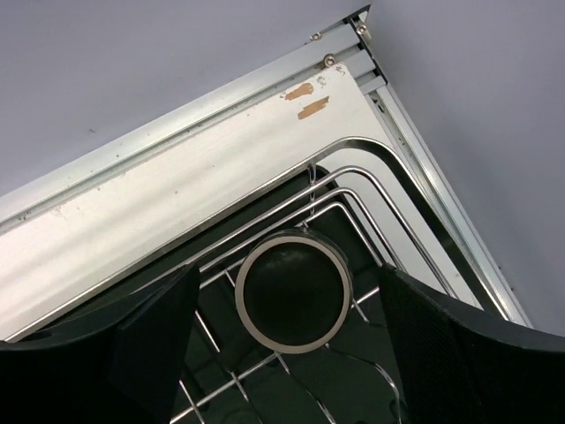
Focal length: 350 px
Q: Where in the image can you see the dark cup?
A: (293, 296)
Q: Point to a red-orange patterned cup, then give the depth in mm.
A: Not in the image.
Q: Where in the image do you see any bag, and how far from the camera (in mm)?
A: Bag not found.
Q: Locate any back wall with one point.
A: (133, 62)
